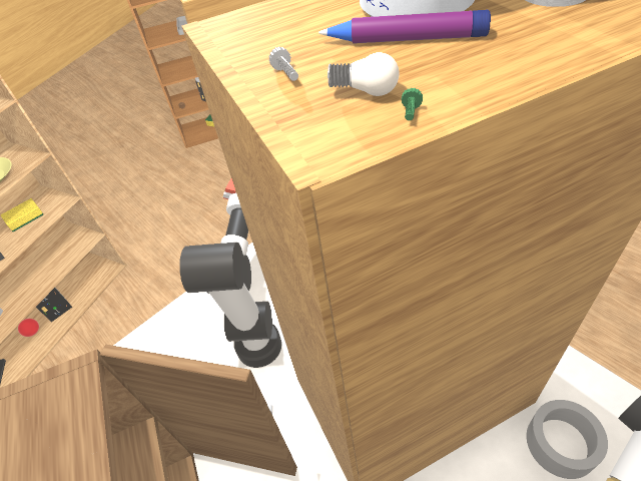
1. Please tell me the depth of the marker at [413, 27] as seen from the camera. Answer in a sentence.
The camera depth at the marker at [413, 27] is 31.5 centimetres.
2. Quick check: how far is the surface at [259, 280] from the bulb at [366, 74]? Answer in a sentence.
In the real scene, the surface at [259, 280] and the bulb at [366, 74] are separated by 79.8 centimetres, point to point.
3. Of the surface at [582, 298] and the bulb at [366, 74], which is a longer way from the camera? Answer in a sentence.
As for the surface at [582, 298] and the bulb at [366, 74], the farther away is the surface at [582, 298].
4. For my depth test, please say which of the surface at [259, 280] and the bolt at [282, 61] is the farther object. Answer in a sentence.
Between the surface at [259, 280] and the bolt at [282, 61], the one lying at greater depth is the surface at [259, 280].
5. Depth comparison between the surface at [31, 127] and the surface at [432, 327]: which is farther? Answer in a sentence.
For the surface at [31, 127] versus the surface at [432, 327], the deeper object is the surface at [31, 127].
6. For this image, determine the depth of the surface at [124, 185]. Answer in a sentence.
In camera coordinates, the surface at [124, 185] has a depth of 228.8 centimetres.
